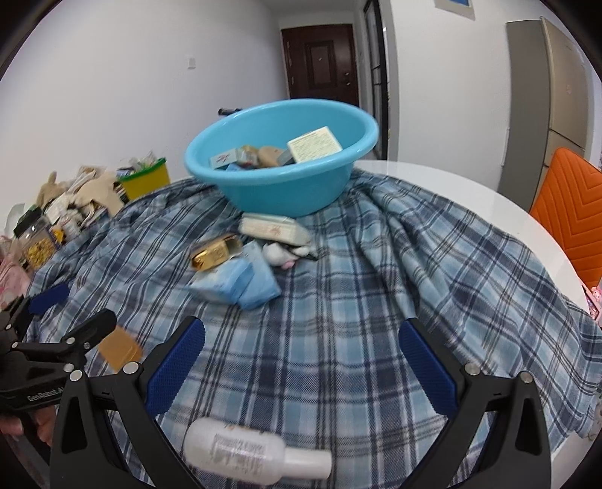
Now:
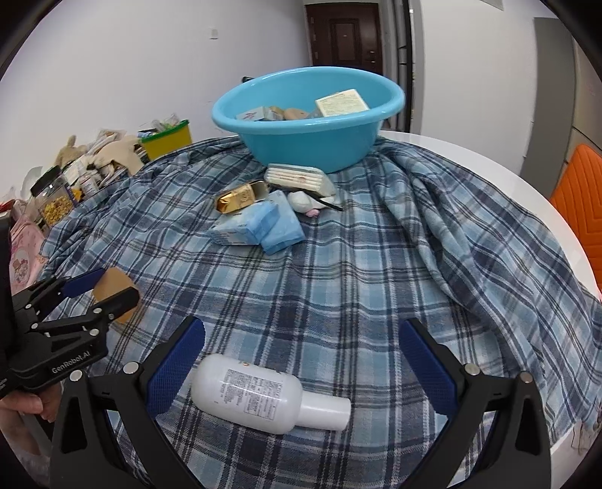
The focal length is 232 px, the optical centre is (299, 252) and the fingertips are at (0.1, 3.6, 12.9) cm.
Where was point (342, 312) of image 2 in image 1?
[320, 369]
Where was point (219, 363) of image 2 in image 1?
[207, 428]
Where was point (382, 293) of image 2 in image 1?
[359, 346]
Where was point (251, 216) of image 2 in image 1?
[226, 277]
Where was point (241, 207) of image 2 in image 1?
[216, 264]
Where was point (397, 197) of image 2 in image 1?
[373, 241]
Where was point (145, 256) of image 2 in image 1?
[127, 309]
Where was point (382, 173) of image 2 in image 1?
[358, 213]
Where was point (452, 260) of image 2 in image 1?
[430, 308]
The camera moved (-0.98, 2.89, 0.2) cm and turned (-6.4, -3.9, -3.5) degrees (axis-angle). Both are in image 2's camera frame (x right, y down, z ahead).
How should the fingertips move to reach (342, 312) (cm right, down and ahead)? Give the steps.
Same point in image 1: (320, 369)
Lens distortion: too large to triangulate
Depth ~ 17.5 cm
Right of the camera ~ 3.4 cm
Down from the camera ~ 4.7 cm
From the fingertips = (right, down, depth) - fingertips = (3.4, 4.7, 17.5) - (0.1, 3.6, 12.9) = (3.3, 1.1, 4.6) cm
Between the fingers? no
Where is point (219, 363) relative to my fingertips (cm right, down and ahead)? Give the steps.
Same point in image 1: (207, 428)
Lens distortion: too large to triangulate
Depth ~ 11.3 cm
Right of the camera ~ -4.4 cm
Down from the camera ~ 6.2 cm
From the fingertips = (right, down, depth) - fingertips = (-4.4, 6.2, 11.3) - (0.1, 3.6, 12.9) = (-4.5, 2.6, -1.6) cm
Between the fingers? no
